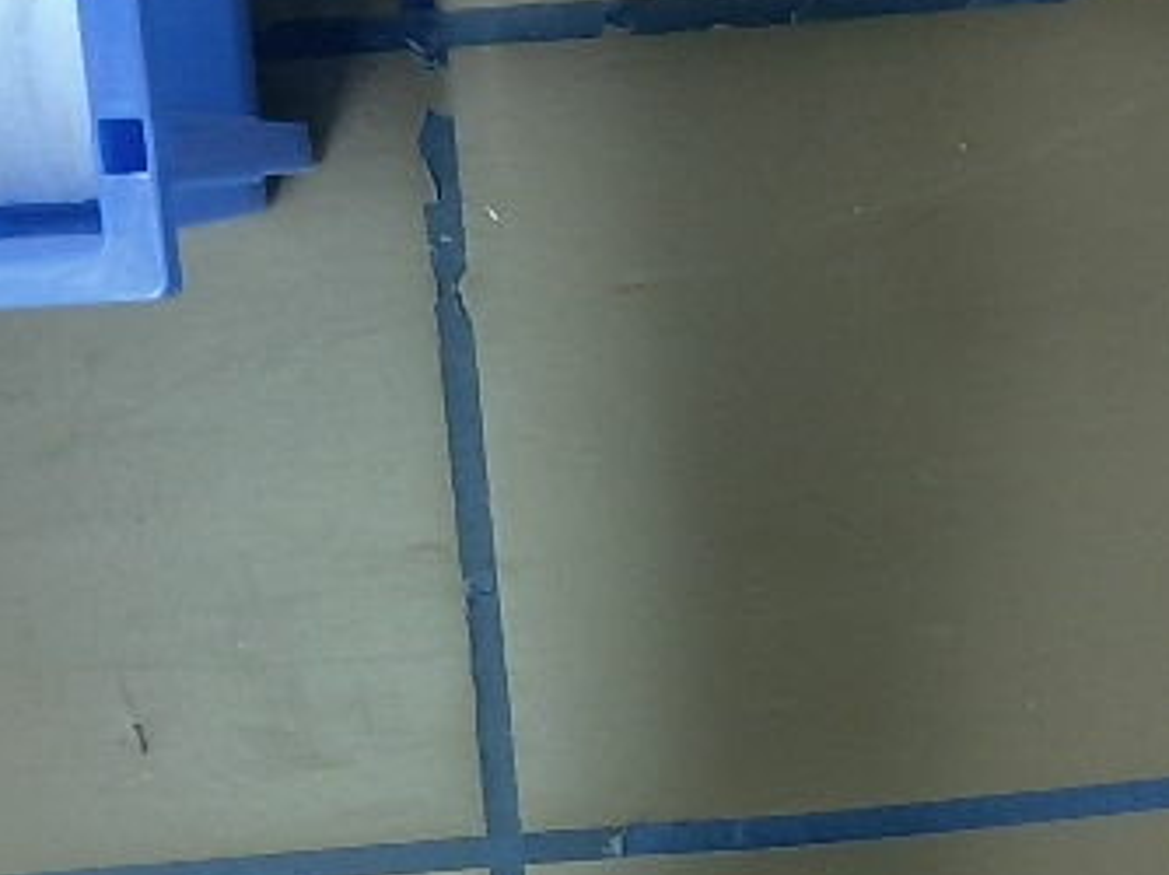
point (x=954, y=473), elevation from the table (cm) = 0.0
